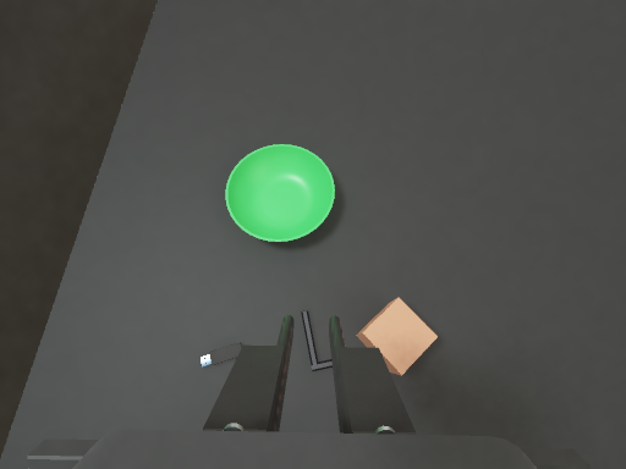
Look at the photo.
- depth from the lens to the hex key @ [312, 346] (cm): 38.8
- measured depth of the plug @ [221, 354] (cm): 38.6
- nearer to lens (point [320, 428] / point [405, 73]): point [320, 428]
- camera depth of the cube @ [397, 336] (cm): 34.5
